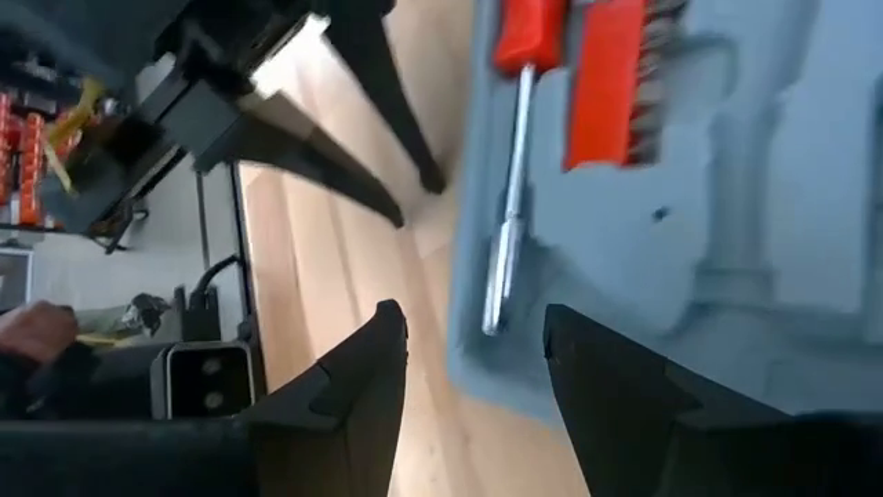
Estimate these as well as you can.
### My fingers vs the red-handled screwdriver located at 523,131: how far apart, left to right? Tell me briefly.
Maybe 1.5 cm to the right.

### tell me up or down in the wrist image to point at the red-handled screwdriver located at 523,131
Tell me briefly.
Move the hand up.

### What forward advance puts the fingertips level with the red-handled screwdriver located at 523,131? Tell me briefly.
About 4.5 cm.

